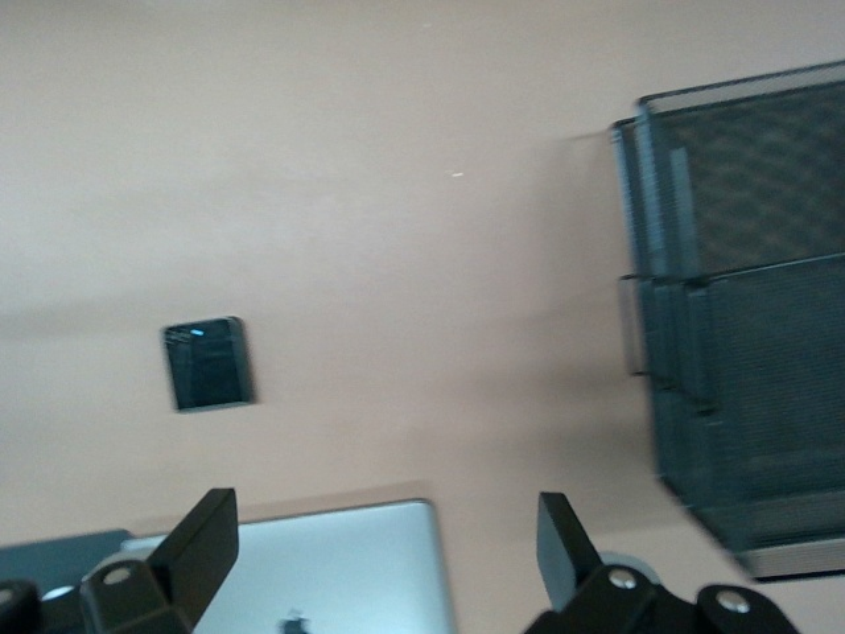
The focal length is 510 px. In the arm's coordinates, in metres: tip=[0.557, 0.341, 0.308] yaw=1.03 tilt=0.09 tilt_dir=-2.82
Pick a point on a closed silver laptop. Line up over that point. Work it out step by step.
Closed silver laptop: at (318, 569)
Going straight down, the gripper lands at: (435, 364)
Offset right in the picture ~ -0.116 m
Offset up in the picture ~ -0.200 m
Picture right, in the arm's axes = (cos(yaw), sin(yaw)) = (cos(1.03), sin(1.03)) = (0.515, 0.857)
Picture up, in the arm's axes = (-sin(yaw), cos(yaw)) = (-0.857, 0.515)
Move = offset right * picture right + offset up * picture up = -0.116 * (0.515, 0.857) + (-0.200) * (-0.857, 0.515) = (0.112, -0.202) m
Goal = tip + move = (0.557, 0.341) + (0.112, -0.202) = (0.669, 0.139) m
Length of the move = sqrt(0.112**2 + (-0.202)**2) = 0.231 m
Lined up already (within 0.02 m)? 0.231 >= 0.02, so no
